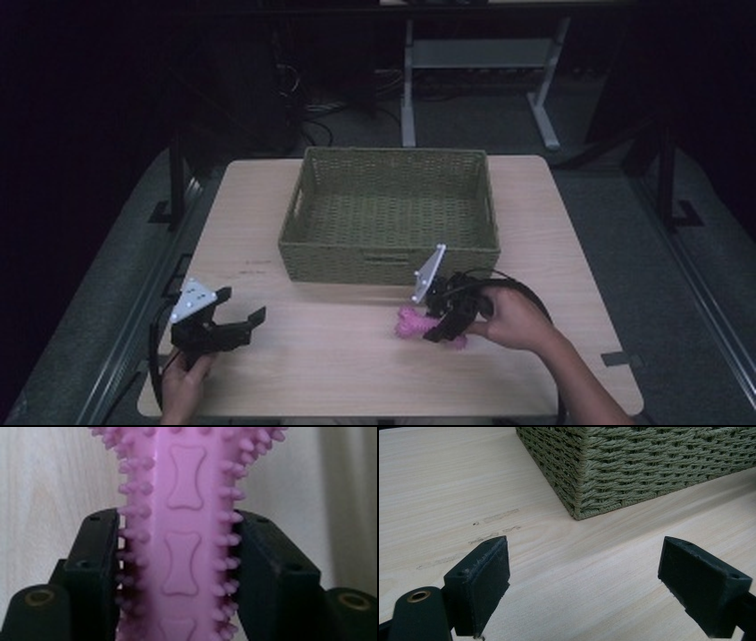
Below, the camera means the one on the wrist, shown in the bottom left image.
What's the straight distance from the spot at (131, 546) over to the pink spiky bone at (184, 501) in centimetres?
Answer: I get 1.5 centimetres.
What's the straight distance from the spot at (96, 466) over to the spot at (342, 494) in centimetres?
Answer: I get 10.2 centimetres.
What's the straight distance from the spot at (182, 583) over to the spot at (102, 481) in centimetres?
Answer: I get 8.9 centimetres.
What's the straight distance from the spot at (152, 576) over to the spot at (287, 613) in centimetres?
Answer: I get 2.7 centimetres.
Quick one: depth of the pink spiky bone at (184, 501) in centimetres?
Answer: About 7.4 centimetres from the camera.
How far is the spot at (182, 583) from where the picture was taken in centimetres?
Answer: Approximately 7.5 centimetres.
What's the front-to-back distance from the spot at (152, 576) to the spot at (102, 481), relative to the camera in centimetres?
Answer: About 7.5 centimetres.
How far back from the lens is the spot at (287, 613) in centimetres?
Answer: Roughly 7.3 centimetres.
